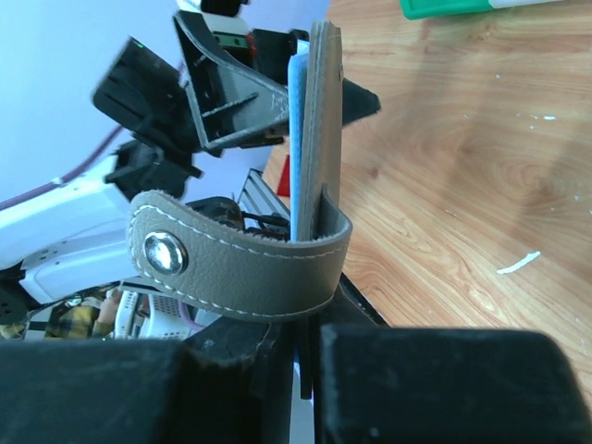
Estimate how far from the lens the point at (287, 178) is.
About 0.585 metres.
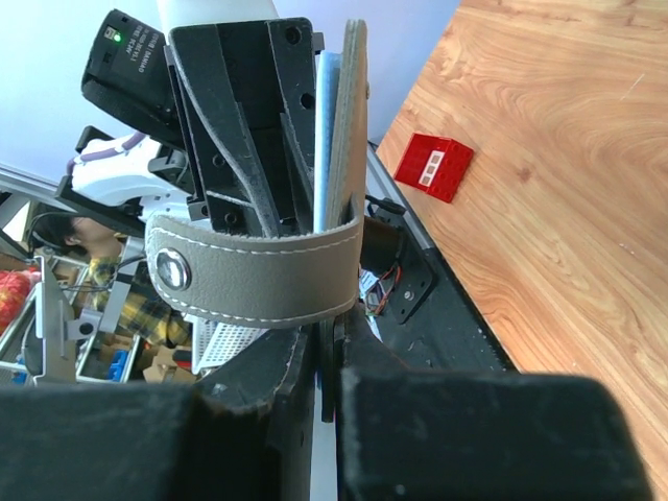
Estimate how far from the lens the red block at pixel (436, 165) is.
About 0.487 metres.
